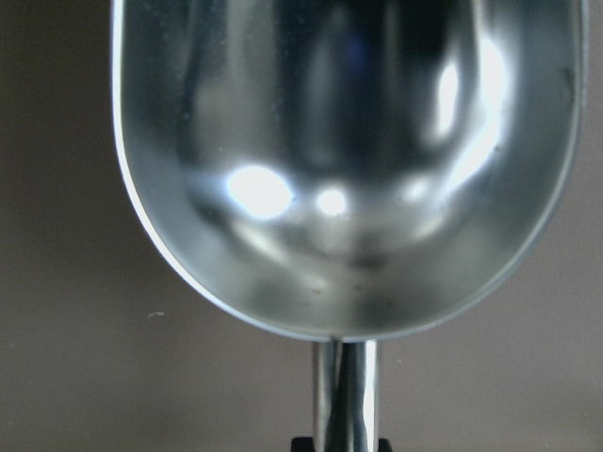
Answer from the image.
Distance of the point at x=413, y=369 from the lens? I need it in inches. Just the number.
7.0
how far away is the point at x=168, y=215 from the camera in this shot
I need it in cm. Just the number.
11.4
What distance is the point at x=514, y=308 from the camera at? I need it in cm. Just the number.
16.5
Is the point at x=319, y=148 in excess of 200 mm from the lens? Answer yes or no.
no
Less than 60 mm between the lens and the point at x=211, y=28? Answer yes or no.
no
